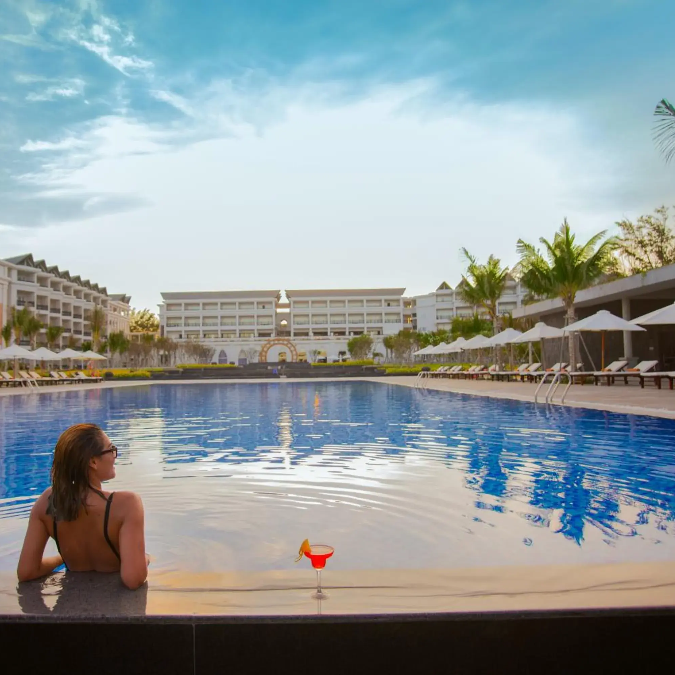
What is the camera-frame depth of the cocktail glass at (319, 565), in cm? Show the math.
Edge pixels: (323, 544), (315, 598)
Real size parallel to the image plane ≈ 21.5 cm
Apparent size = sqrt((323 - 315)^2 + (598 - 544)^2) = 55 px
Focal length ≈ 630 px
Distance from the camera = focal length * real size / apparent size = 630 * 21.5 / 55 = 246.3 cm
